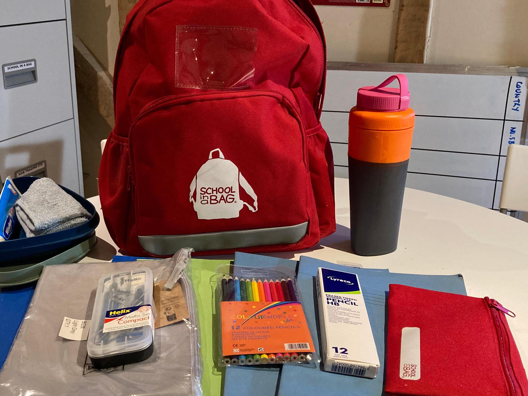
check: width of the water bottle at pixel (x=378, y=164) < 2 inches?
no
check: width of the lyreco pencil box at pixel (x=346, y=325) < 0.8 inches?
no
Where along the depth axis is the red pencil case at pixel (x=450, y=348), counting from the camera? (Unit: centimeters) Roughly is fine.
~57 centimeters
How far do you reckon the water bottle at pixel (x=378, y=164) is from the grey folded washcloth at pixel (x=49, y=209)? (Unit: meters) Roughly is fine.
~0.40 meters
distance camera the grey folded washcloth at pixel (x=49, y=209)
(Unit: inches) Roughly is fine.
~30 inches
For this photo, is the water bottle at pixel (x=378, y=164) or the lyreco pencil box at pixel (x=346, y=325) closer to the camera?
the lyreco pencil box
